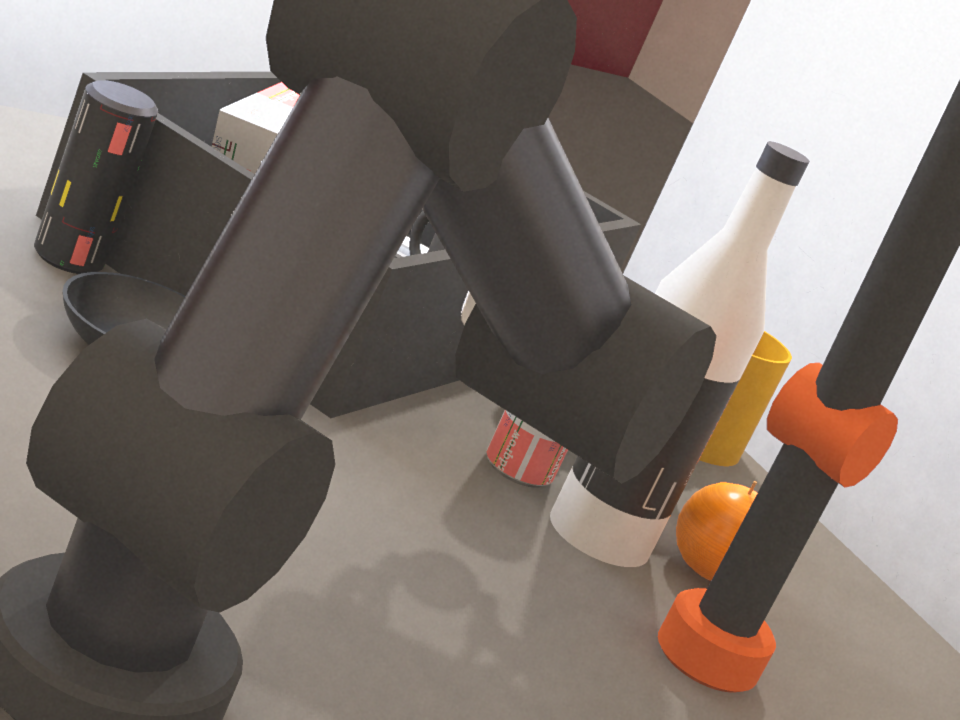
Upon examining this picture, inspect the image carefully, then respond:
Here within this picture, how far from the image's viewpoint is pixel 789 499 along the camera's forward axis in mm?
1091

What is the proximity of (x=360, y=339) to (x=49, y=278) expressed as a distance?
0.764 feet

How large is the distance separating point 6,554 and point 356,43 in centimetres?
35.6

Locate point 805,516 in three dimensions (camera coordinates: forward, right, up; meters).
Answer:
(1.094, 0.198, -0.095)

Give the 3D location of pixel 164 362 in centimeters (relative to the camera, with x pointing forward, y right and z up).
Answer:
(81.5, -14.3, -0.1)

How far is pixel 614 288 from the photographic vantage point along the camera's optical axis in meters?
0.922

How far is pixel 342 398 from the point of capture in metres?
1.256

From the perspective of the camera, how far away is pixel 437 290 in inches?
50.78

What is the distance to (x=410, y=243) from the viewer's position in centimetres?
153.7

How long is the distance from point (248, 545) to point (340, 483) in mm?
356

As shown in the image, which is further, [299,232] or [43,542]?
[43,542]

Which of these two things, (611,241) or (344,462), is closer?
(344,462)

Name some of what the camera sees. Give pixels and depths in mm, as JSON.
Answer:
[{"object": "can", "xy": [95, 177], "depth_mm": 1269}]

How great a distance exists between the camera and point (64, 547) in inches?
38.67

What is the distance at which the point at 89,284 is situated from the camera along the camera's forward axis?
48.74 inches

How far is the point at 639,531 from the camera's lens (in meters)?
1.221

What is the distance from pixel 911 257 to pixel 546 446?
1.108ft

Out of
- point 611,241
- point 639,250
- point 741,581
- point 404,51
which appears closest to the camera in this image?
point 404,51
